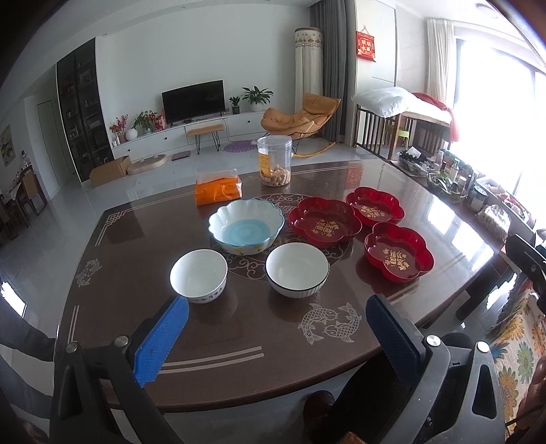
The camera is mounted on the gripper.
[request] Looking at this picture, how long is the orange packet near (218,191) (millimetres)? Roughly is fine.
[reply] Maybe 145 mm.
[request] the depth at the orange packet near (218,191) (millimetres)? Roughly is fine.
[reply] Estimated at 617 mm.
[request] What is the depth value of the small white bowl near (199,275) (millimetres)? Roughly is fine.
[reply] The small white bowl near (199,275) sits about 393 mm away.
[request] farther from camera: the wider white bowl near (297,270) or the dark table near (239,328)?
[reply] I think the wider white bowl.
